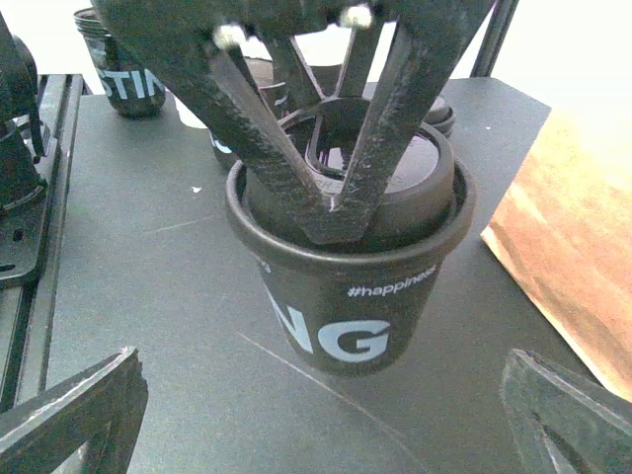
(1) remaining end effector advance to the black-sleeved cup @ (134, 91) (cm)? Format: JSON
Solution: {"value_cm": 38.9}
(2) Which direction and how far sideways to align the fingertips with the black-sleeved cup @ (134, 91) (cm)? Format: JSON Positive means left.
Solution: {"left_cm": 21.1}
